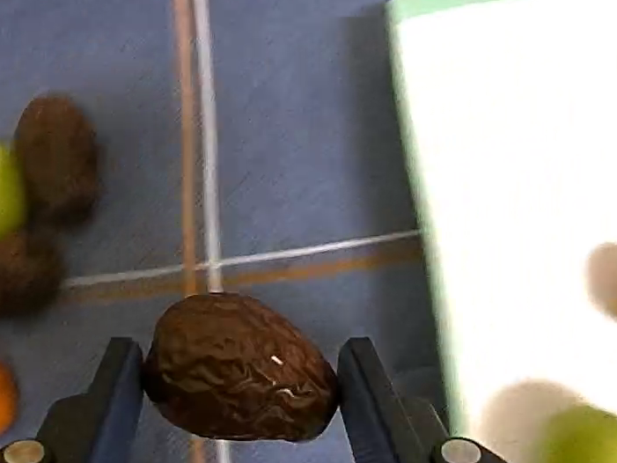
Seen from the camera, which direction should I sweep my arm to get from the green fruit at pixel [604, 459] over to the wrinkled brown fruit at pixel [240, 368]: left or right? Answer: left
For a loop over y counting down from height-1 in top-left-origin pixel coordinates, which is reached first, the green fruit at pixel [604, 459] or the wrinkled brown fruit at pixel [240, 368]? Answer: the green fruit
